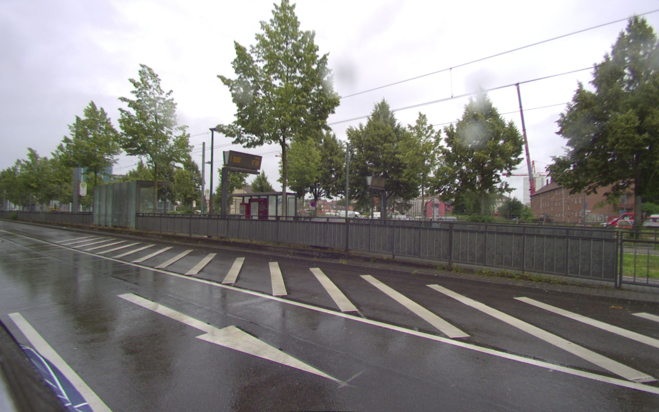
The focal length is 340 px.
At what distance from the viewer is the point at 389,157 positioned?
106 ft

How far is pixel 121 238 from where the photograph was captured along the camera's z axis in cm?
1801

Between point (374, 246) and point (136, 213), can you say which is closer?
point (374, 246)

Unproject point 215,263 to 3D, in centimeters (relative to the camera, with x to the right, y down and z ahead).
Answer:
(-426, 224, 1344)

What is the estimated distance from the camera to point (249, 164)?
14368 mm

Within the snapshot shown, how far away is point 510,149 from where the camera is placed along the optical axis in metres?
26.3

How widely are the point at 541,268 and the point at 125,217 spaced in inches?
812

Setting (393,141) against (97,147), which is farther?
(393,141)

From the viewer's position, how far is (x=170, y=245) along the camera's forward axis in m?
14.5

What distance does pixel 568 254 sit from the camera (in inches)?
245

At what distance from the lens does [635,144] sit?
69.8ft

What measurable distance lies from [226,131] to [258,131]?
3.73ft

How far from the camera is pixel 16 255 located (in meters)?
11.9

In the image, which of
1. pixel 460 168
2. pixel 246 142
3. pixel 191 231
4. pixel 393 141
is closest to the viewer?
pixel 246 142

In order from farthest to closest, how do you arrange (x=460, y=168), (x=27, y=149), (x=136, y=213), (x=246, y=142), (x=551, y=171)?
(x=27, y=149) > (x=460, y=168) > (x=551, y=171) > (x=136, y=213) > (x=246, y=142)

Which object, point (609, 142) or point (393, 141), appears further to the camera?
point (393, 141)

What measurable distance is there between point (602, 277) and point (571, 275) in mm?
432

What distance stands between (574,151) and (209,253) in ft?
95.3

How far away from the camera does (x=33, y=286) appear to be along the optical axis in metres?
6.86

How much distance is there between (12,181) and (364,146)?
44.2m

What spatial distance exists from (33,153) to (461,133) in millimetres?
43832

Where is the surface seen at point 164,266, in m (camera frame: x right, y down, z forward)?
(-4.48, 1.67, 9.57)

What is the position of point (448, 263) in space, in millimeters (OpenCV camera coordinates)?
(2814, 1299, 7750)
